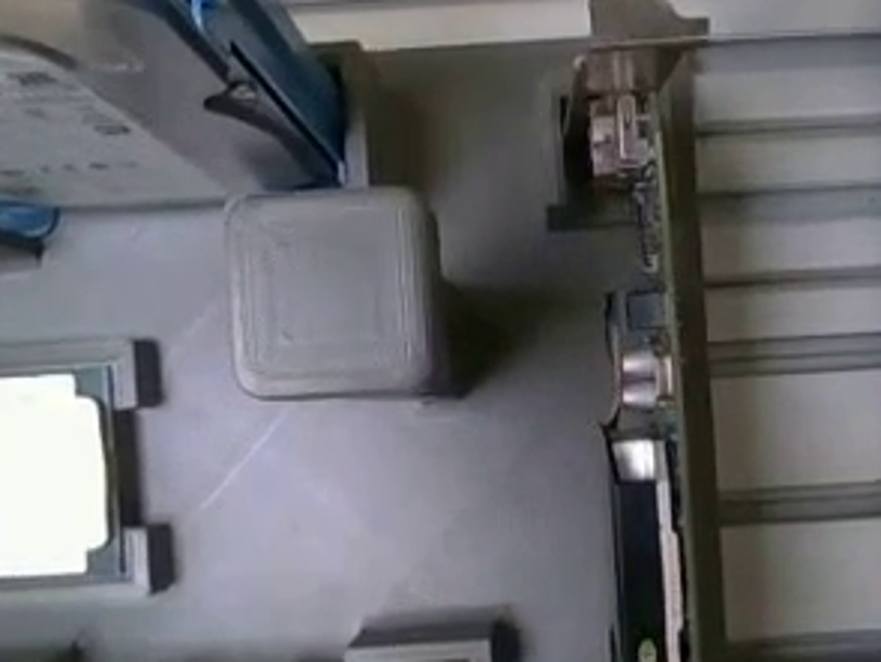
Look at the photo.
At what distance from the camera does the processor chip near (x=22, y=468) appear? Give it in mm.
288 millimetres
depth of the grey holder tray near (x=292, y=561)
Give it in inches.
12.0 inches
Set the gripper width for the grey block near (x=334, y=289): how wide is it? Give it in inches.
1.1 inches
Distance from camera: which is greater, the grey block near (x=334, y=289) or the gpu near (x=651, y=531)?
The gpu
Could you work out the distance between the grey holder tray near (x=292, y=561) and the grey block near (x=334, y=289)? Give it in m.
0.154 metres
